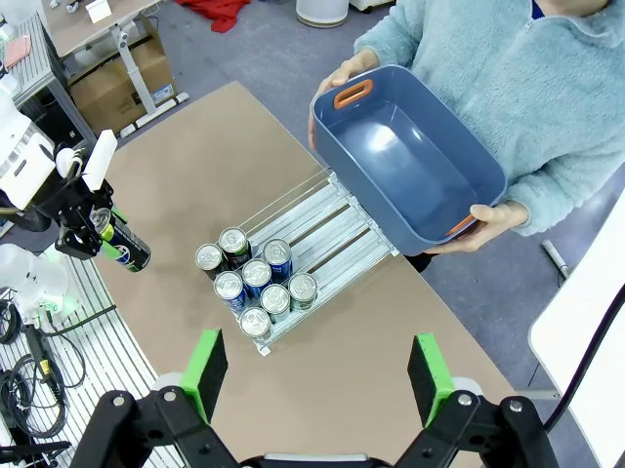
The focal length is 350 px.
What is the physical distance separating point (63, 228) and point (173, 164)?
1.675 ft

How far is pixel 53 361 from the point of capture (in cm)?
76.1

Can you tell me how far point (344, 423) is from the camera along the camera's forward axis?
25.88 inches

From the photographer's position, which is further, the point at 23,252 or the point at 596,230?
the point at 596,230

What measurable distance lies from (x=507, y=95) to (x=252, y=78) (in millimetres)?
1938

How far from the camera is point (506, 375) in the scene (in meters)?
1.588

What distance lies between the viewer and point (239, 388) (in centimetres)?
67.3

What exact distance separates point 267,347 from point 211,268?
204 mm

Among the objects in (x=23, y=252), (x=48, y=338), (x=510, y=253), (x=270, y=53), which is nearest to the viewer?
(x=23, y=252)

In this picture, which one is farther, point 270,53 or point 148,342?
point 270,53

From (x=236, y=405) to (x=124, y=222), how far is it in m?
0.425

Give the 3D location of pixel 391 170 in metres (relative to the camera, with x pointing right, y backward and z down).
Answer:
(0.147, -0.627, -0.135)

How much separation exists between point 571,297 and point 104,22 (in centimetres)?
204.0

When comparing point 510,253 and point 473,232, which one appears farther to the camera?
point 510,253

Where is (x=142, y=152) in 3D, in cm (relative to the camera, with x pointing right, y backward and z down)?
(-45.6, -85.5, -24.5)

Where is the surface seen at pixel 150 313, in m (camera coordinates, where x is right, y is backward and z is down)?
(-0.354, -0.714, 0.156)

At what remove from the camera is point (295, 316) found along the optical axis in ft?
2.359

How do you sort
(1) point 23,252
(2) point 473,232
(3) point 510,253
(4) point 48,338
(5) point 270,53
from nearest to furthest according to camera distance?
(2) point 473,232 < (1) point 23,252 < (4) point 48,338 < (3) point 510,253 < (5) point 270,53

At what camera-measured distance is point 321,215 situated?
2.644ft

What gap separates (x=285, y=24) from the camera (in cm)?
229.2

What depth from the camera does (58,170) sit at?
0.322 metres

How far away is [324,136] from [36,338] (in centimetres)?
91.5

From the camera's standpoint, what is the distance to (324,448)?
637 millimetres
